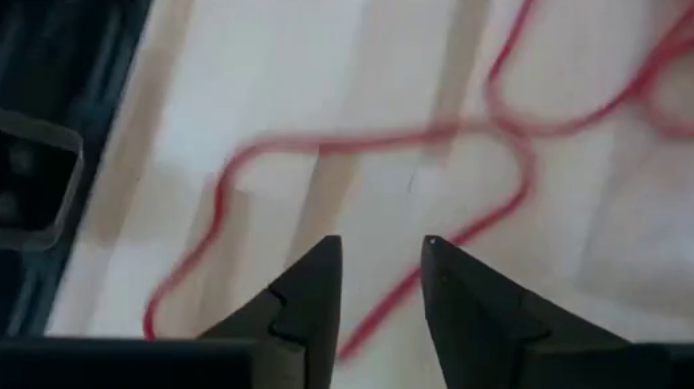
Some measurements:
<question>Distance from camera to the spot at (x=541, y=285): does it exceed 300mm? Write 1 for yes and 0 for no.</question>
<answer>0</answer>
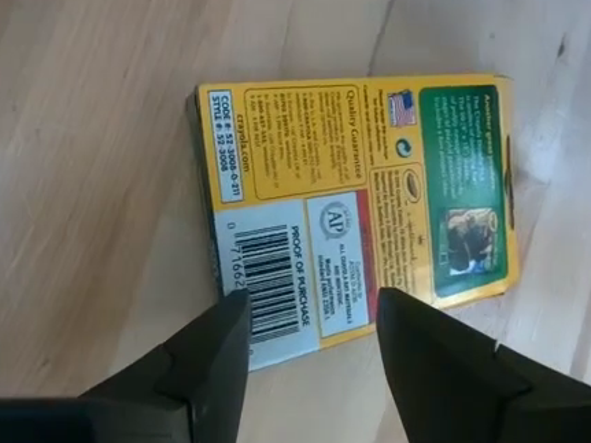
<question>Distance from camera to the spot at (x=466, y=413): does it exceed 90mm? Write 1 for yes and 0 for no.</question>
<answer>0</answer>
